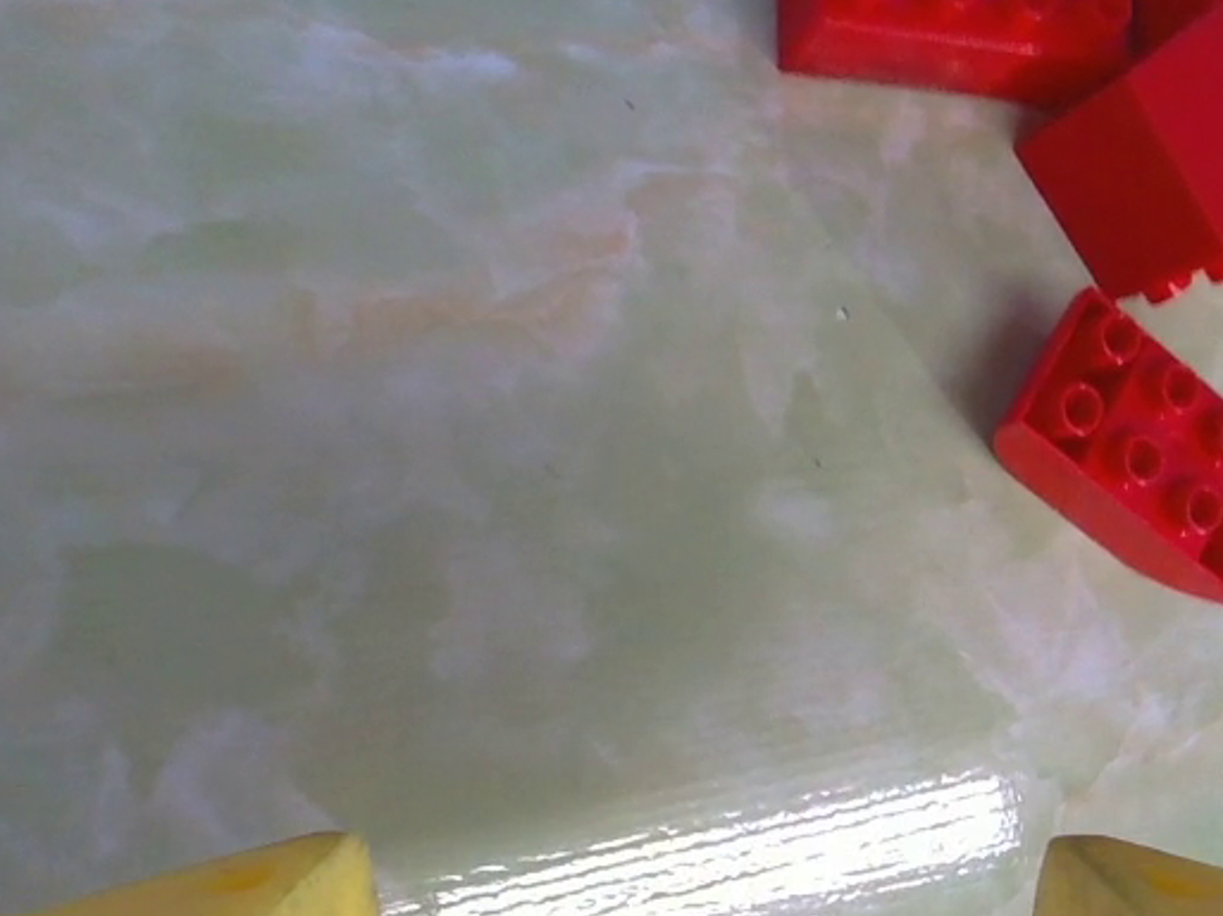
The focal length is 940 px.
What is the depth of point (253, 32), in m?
0.151
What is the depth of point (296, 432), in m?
0.151
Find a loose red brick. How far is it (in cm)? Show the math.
Location: (1155, 447)
Endpoints: (1095, 537), (1212, 389)
Size in pixels = √((1212 − 1095)² + (537 − 389)²) = 189 px
Physical size ≈ 3.5 cm
Depth = focal length × physical size / size in pixels = 940 × 3.5 / 189 = 17.4 cm
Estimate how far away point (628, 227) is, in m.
0.168
